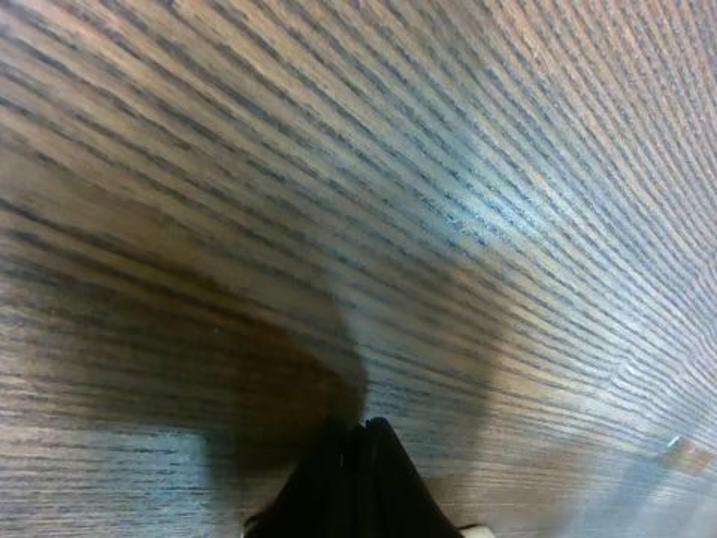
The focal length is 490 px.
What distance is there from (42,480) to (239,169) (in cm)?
5.5

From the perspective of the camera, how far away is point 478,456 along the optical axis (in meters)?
0.131

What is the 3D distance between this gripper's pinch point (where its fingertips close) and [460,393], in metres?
0.029

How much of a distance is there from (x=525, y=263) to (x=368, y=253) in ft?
0.124

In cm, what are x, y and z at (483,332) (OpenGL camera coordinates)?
(2.6, -1.3, -10.3)

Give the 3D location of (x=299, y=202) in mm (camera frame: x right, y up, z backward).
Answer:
(-8, 9, -67)

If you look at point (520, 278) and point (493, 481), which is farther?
point (493, 481)

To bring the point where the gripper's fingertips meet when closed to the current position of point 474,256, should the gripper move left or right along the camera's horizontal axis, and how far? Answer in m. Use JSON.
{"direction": "right", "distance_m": 0.022}

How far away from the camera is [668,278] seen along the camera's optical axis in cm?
13.0

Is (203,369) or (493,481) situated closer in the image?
(203,369)

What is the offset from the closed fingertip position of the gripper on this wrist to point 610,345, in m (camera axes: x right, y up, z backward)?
(0.071, 0.013, -0.039)

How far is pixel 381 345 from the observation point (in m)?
0.090

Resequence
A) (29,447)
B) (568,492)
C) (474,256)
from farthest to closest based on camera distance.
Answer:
(568,492)
(474,256)
(29,447)

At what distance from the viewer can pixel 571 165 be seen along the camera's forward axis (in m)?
0.089

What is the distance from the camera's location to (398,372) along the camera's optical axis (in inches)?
3.80

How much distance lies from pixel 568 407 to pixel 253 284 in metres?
0.112

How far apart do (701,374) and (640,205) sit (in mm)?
115

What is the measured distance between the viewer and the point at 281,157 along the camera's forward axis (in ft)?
0.207

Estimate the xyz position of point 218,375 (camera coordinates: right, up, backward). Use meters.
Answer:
(-0.022, -0.017, -0.076)

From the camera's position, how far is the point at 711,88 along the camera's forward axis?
97 millimetres

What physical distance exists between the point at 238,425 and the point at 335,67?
0.195ft

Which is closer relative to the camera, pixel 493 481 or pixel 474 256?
pixel 474 256

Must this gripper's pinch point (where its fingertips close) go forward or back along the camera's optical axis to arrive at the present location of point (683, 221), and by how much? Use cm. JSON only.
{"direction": "forward", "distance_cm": 2.4}

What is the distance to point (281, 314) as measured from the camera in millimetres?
76

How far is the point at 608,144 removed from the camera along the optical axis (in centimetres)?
9.1

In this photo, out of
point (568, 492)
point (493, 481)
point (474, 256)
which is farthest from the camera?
point (568, 492)

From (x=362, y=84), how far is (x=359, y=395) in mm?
58
